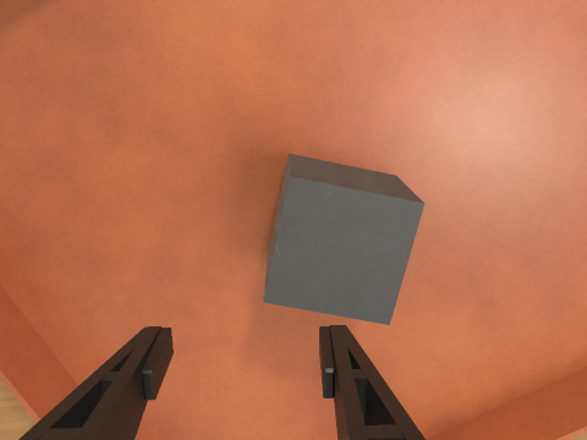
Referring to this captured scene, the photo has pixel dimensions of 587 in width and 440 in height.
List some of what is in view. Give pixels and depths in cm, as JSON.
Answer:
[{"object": "cube", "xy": [340, 240], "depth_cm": 18.2}, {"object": "tray", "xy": [179, 172], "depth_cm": 22.2}]

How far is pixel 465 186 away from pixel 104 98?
6.16 inches

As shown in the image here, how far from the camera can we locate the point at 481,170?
8.82 inches

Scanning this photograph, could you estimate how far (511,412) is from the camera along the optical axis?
0.824 ft

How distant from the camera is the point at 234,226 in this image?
0.230 m

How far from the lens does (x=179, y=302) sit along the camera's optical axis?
240mm

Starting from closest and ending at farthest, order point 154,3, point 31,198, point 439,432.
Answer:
1. point 154,3
2. point 31,198
3. point 439,432

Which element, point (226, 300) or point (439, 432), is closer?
point (226, 300)

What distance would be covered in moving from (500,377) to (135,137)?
204 millimetres

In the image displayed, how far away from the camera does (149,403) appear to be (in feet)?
0.836

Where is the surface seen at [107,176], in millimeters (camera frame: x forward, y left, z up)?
(222, 79, 18)

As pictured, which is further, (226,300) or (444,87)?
(226,300)

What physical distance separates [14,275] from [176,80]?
0.378ft

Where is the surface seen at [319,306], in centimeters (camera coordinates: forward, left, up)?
(18.9, -1.0, -3.1)

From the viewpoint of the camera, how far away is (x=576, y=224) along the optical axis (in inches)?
9.13

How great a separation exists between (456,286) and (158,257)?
0.448 ft

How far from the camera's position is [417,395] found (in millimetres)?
256

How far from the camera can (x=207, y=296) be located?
0.239 metres
